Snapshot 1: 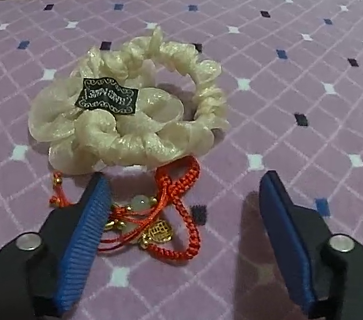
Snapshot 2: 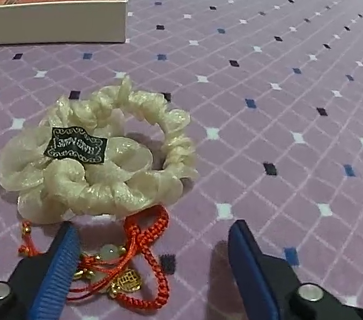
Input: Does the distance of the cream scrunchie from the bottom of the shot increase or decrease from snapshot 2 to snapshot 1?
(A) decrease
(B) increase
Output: B
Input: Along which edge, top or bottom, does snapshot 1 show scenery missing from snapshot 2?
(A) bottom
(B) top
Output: A
